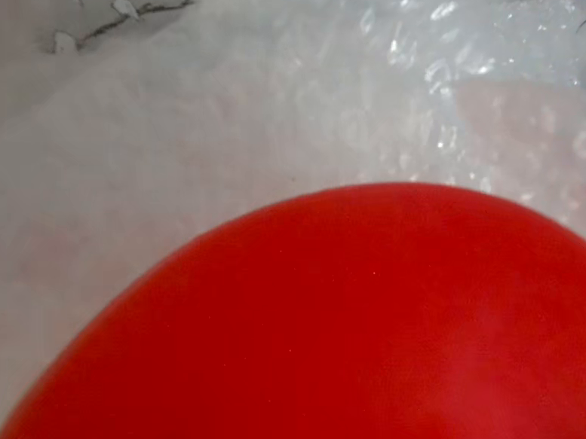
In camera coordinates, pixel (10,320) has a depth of 13.9 centimetres.
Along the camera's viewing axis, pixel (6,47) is 13.2 centimetres out.
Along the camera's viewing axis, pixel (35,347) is 14.2 centimetres out.
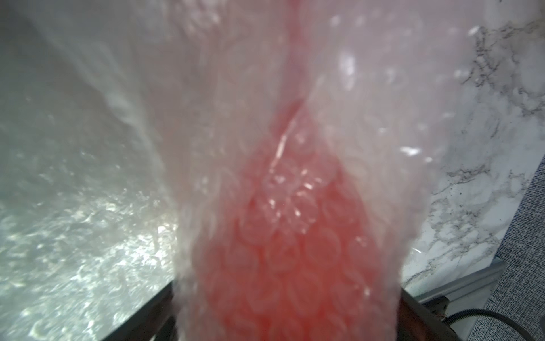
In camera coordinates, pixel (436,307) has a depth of 34.4 centimetres.
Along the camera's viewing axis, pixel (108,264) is 13.4 centimetres out.
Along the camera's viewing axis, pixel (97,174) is 11.5 centimetres out.
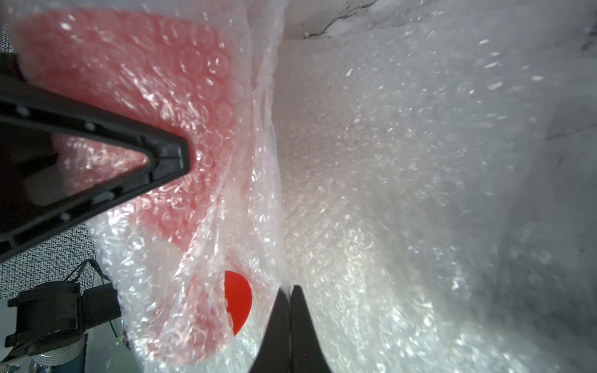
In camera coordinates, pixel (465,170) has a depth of 11.4 centimetres.
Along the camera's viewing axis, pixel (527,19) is 10.4 centimetres out.
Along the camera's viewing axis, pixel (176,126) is 9.5 centimetres out.
